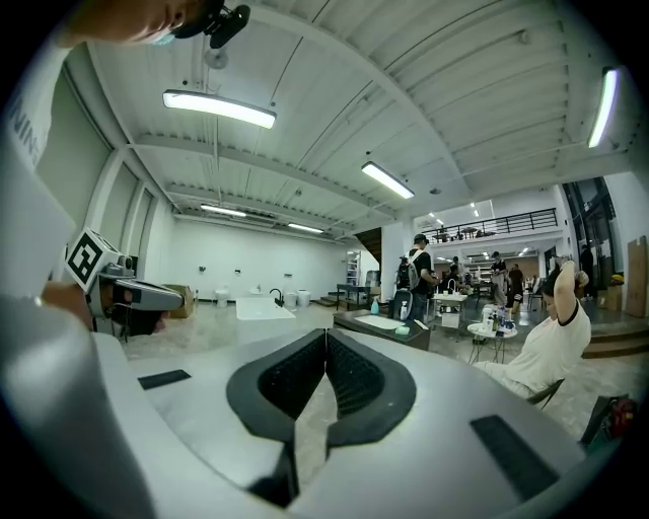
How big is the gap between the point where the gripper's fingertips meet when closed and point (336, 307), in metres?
5.27

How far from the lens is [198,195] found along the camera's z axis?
2.82 m

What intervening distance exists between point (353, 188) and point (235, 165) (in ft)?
7.36

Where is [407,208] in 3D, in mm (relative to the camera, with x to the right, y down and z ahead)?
(2007, -1153, 3495)

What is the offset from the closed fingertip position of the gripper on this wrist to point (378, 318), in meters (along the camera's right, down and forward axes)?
(0.508, 0.566, 1.267)

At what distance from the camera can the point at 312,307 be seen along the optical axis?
495.7 cm

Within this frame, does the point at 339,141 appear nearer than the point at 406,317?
No

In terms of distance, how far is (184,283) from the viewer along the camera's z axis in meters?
3.71

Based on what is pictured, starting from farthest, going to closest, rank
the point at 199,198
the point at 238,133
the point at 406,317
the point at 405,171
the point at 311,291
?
1. the point at 311,291
2. the point at 199,198
3. the point at 405,171
4. the point at 238,133
5. the point at 406,317

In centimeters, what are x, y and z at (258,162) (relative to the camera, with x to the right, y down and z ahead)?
(-105.2, -141.3, 204.7)

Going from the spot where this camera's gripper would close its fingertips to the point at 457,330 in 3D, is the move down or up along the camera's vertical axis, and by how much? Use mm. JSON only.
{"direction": "down", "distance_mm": 1318}

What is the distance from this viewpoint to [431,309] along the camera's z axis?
290.2 cm

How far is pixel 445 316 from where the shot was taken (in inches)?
89.51

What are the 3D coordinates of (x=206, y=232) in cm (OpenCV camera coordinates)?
(-386.6, -70.5, 419.5)

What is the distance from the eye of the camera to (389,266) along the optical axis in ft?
13.76

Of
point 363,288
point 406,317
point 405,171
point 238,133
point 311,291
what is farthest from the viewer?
point 311,291

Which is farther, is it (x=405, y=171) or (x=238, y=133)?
(x=405, y=171)

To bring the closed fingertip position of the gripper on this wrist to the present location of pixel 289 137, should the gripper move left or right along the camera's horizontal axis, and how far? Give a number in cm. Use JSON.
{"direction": "left", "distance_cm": 47.9}

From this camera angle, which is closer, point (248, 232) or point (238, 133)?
point (238, 133)

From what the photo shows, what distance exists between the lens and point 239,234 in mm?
4743

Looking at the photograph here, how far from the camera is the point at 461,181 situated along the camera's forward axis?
6.299 ft

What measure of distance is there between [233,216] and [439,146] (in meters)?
5.08

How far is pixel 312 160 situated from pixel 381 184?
1400mm

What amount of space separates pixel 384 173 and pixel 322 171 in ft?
3.48

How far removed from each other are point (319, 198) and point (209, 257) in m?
3.91

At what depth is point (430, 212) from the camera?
117.05 inches

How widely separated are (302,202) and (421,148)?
278.5cm
